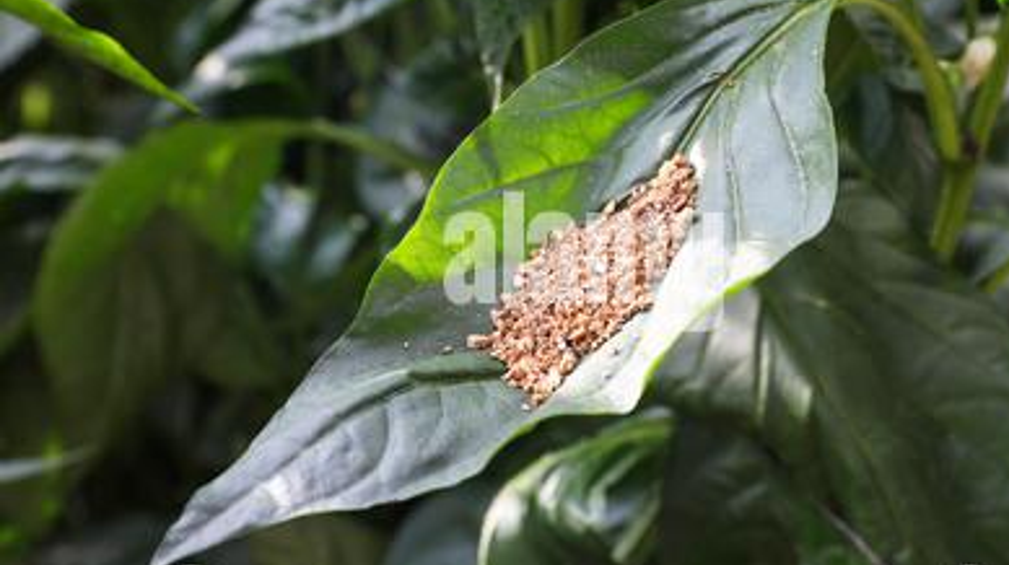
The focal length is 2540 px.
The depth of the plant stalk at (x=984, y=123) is nineteen inches.
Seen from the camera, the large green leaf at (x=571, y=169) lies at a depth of sixteen inches.
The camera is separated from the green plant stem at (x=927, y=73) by eighteen inches.
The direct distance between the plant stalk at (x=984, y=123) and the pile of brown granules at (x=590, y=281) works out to five inches.
